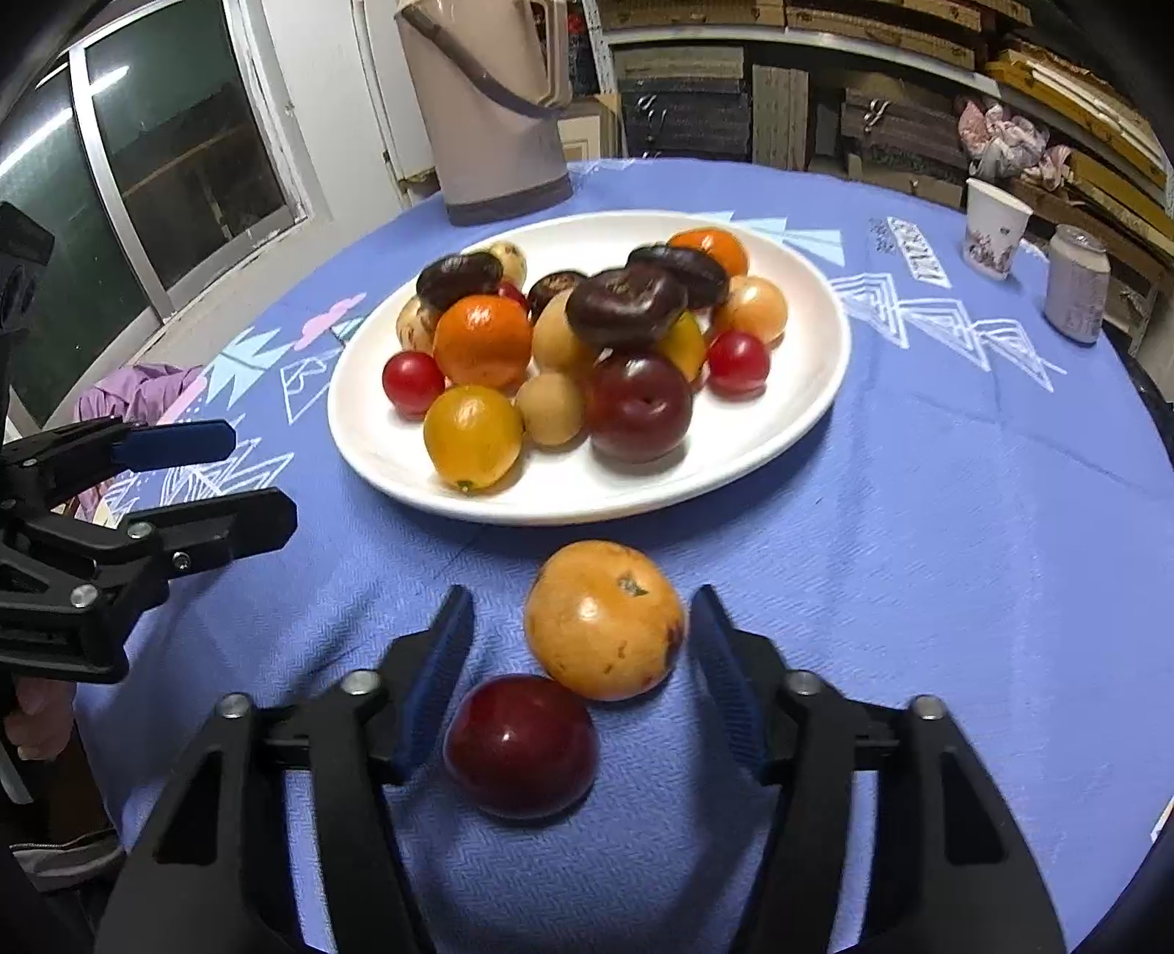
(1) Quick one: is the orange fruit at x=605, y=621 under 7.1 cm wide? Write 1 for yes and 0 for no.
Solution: 1
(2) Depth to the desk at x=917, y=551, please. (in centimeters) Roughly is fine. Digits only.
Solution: 13
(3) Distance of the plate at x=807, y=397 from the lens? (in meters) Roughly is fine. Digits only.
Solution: 0.15
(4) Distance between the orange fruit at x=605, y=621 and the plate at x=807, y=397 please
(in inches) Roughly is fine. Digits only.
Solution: 4
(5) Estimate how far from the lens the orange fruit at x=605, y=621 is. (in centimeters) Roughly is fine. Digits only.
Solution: 10
